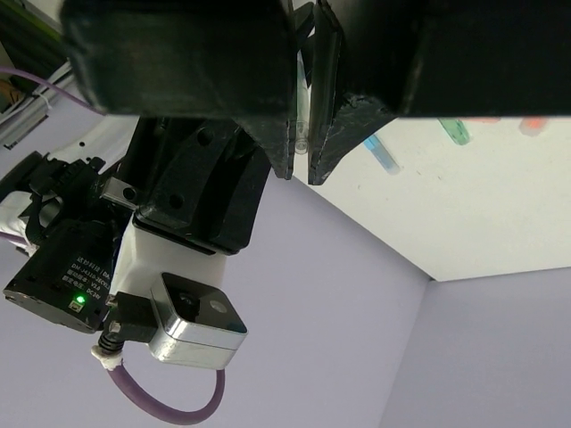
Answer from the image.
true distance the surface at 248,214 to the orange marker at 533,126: 44.1 centimeters.
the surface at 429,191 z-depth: 65.1 centimeters.
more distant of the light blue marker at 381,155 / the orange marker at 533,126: The light blue marker.
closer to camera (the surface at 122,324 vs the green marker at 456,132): The surface at 122,324.
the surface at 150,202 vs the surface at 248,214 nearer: The surface at 150,202.
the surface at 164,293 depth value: 15.6 centimeters.
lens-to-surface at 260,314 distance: 76.8 centimeters.
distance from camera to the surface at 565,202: 52.6 centimeters.
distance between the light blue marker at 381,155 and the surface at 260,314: 42.2 centimeters.
